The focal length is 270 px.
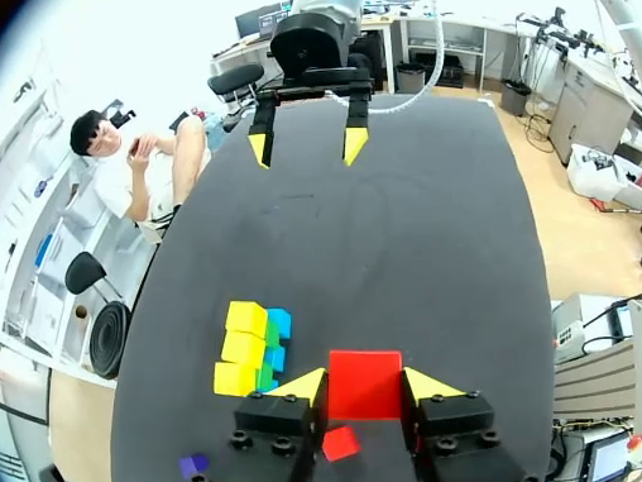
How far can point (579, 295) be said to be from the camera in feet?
1.825

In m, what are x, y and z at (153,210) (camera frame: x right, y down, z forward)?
(-0.849, -0.174, 1.147)

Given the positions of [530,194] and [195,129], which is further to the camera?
[530,194]

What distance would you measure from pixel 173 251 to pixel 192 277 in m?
0.101

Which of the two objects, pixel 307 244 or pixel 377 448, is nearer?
pixel 377 448

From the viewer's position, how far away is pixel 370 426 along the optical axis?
0.762ft

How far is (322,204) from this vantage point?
428 mm

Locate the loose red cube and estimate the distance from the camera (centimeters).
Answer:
(339, 442), 20.8 centimeters

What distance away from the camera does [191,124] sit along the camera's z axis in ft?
3.183

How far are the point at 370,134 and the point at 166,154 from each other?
3.995 feet

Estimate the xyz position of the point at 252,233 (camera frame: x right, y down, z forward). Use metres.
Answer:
(-0.115, -0.014, 0.435)

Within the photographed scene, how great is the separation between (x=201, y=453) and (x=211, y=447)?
0.078 feet

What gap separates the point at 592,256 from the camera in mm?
857

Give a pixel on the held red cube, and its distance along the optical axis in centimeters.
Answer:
(365, 383), 9.5 centimeters

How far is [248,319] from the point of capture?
245 millimetres

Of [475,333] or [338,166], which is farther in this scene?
[338,166]

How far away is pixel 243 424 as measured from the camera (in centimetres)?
6.3

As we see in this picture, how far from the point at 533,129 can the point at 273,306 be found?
231.5 centimetres

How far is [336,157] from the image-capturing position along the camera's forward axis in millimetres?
488
